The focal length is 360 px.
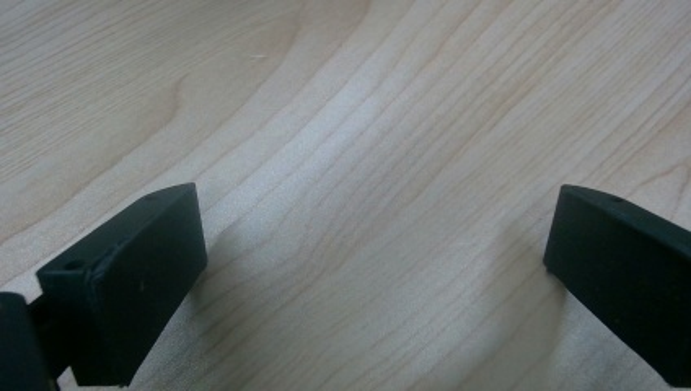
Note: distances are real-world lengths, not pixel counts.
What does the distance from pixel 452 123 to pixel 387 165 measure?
0.029m

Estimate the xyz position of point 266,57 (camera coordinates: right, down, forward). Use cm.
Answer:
(-3.0, -5.3, 13.6)

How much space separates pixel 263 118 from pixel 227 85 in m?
0.021

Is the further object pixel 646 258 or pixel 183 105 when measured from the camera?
pixel 183 105

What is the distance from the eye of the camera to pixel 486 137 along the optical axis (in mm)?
120

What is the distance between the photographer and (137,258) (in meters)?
0.063

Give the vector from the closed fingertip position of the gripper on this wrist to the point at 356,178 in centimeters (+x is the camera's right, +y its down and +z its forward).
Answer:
(-0.7, -0.8, 0.2)

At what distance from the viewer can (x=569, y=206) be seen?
0.081m

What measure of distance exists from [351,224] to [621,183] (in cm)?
8.8

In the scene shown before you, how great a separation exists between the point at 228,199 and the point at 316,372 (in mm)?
56

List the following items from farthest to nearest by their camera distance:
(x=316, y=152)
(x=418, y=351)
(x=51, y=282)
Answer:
1. (x=316, y=152)
2. (x=418, y=351)
3. (x=51, y=282)

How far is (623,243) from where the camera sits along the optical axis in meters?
0.068

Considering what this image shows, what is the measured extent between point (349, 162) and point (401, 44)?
2.26 inches

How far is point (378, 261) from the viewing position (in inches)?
4.00

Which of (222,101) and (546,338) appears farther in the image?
(222,101)

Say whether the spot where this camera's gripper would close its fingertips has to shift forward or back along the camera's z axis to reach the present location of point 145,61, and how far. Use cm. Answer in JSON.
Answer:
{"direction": "forward", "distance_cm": 2.4}

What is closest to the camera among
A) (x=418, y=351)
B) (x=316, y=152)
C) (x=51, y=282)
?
(x=51, y=282)

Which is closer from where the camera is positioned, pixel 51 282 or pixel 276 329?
pixel 51 282

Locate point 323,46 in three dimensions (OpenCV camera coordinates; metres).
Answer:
(-0.009, -0.058, 0.138)

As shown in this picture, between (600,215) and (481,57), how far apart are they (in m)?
0.085

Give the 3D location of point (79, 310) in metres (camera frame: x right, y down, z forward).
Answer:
(-0.041, 0.018, 0.054)

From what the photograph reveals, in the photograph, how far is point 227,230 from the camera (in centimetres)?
10.6

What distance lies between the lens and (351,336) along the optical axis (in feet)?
0.306

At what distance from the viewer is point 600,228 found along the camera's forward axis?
7.3 cm

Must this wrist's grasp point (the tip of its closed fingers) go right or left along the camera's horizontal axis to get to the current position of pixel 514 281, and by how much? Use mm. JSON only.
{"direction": "right", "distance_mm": 38}

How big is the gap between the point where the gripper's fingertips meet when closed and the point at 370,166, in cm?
1.2

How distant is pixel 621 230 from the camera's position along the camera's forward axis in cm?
6.8
